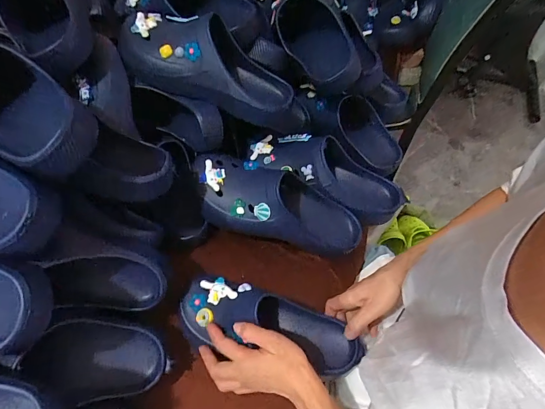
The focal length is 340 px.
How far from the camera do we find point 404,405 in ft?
0.853

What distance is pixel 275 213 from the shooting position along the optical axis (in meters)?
0.518

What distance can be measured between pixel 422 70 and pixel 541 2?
4.138 feet

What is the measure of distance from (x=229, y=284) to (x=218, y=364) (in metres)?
0.110

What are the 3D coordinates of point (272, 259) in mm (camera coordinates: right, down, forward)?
(0, 95, 578)

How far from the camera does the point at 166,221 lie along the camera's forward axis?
58.0cm

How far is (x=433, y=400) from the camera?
0.766 feet

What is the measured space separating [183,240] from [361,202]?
0.320 m

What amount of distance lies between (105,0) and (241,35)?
40.9 centimetres

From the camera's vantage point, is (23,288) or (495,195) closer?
(23,288)

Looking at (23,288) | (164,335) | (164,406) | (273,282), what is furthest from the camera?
(273,282)

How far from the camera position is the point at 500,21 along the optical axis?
64.86 inches

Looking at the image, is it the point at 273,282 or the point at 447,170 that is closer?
the point at 273,282

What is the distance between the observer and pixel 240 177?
0.552 meters

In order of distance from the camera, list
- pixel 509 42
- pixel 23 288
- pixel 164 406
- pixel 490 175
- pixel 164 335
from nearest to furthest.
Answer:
pixel 23 288
pixel 164 406
pixel 164 335
pixel 490 175
pixel 509 42

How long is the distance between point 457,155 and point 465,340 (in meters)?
1.626

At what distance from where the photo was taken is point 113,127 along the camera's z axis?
48.1 cm

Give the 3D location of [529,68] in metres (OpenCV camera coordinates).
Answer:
(1.430, -0.756, 1.873)

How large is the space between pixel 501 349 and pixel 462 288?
6.2cm

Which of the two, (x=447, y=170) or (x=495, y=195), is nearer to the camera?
(x=495, y=195)

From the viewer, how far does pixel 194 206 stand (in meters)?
0.572

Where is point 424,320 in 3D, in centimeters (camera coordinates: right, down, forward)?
(13.6, 10.4, 30.0)

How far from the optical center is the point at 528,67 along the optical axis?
1.858m
